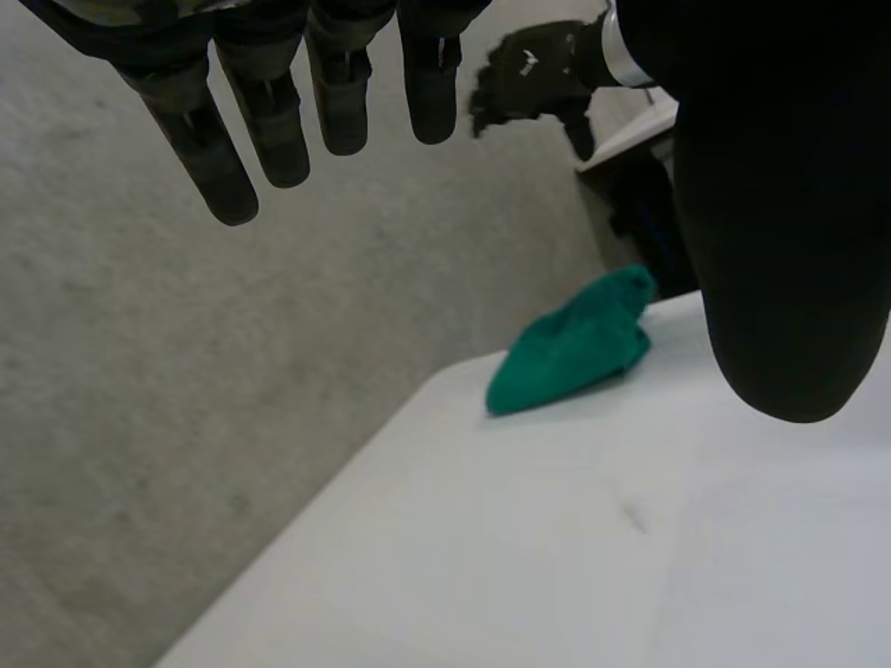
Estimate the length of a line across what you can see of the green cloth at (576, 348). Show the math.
Physical size ~ 24.3 cm
Edges: (487, 408), (649, 300)
Apparent size = sqrt((649 - 487)**2 + (408 - 300)**2) = 195 px
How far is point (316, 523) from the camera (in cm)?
70.2
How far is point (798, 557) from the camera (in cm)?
31.1
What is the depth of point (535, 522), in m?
0.465
